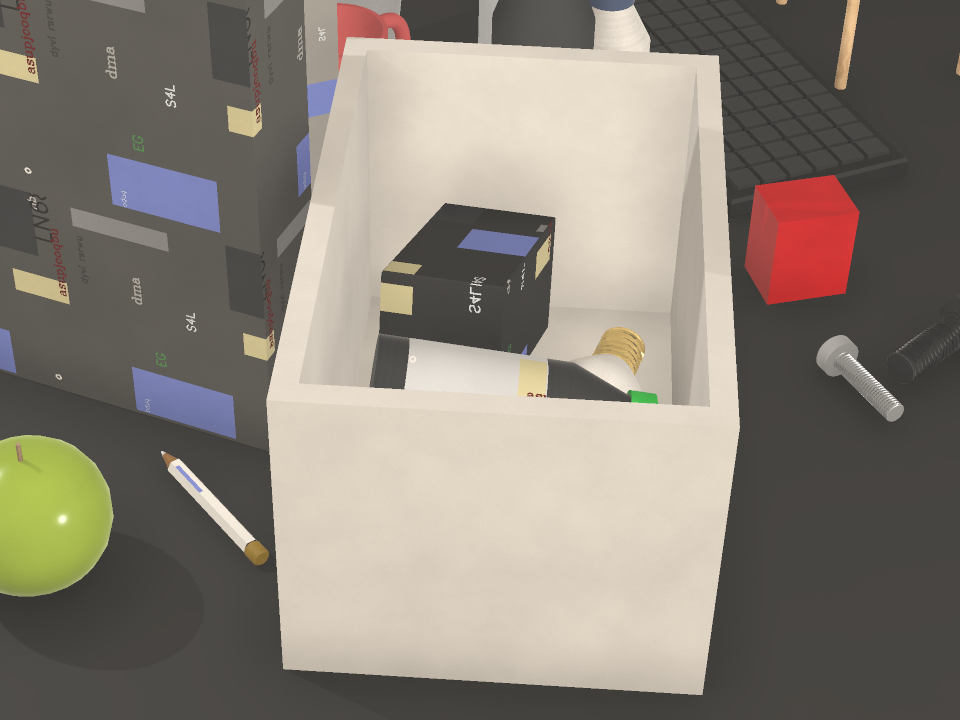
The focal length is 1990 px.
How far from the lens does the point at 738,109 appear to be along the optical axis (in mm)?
1311

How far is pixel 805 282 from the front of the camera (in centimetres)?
117.5

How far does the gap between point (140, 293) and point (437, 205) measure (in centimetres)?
18.6

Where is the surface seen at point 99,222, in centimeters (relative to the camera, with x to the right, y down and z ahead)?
(-19.3, -7.0, 101.4)

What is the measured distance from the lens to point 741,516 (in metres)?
1.040

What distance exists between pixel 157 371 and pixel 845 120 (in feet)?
1.647

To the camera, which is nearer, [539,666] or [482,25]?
[539,666]

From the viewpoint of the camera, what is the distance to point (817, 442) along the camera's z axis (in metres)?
1.086

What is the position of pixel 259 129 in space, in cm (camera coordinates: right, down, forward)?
(-10.4, -10.9, 94.4)

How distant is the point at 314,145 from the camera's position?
1.135 metres

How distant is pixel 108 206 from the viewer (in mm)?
1005

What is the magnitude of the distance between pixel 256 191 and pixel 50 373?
0.210 m

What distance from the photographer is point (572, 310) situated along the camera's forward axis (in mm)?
1166

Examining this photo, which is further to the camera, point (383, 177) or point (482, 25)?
point (482, 25)

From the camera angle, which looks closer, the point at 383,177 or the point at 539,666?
the point at 539,666

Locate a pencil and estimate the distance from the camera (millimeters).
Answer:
(216, 510), 1023 millimeters

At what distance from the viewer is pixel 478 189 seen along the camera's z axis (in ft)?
3.670

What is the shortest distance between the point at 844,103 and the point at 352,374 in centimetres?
43.1

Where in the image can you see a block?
[801, 239]
